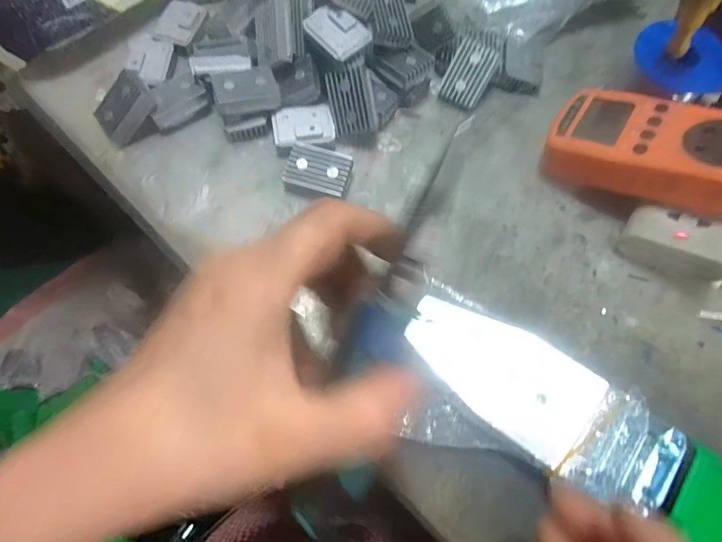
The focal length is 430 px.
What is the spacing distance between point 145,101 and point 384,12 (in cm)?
18.7

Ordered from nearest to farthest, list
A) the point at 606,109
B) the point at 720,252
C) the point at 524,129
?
the point at 720,252 → the point at 606,109 → the point at 524,129

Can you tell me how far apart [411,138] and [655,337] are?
222mm

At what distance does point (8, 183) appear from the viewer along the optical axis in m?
1.174

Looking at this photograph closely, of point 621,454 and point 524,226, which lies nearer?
point 621,454

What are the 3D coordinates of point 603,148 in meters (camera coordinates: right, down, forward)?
(0.162, -0.082, 0.287)

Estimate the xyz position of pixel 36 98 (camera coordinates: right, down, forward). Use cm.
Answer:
(-25.7, -13.7, 33.9)

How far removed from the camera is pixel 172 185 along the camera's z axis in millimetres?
316

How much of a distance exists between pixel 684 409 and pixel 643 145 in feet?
0.556

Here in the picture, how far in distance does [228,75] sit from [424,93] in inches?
6.16

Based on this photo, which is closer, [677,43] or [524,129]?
[677,43]

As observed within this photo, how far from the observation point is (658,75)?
304mm

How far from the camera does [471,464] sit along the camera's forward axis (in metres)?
0.252

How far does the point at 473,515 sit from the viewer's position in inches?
9.57

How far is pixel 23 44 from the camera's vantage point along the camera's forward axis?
0.322m

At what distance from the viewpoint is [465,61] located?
1.098 ft

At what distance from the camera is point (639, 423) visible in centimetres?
23.3

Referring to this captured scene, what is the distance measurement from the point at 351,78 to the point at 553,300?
0.213 m

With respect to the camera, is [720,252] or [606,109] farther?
[606,109]

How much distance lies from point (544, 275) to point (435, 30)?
0.674ft

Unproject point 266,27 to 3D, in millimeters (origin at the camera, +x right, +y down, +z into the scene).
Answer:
(-70, -181, 319)

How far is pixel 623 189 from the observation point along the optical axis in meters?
0.291

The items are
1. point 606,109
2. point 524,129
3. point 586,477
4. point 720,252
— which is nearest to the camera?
point 586,477
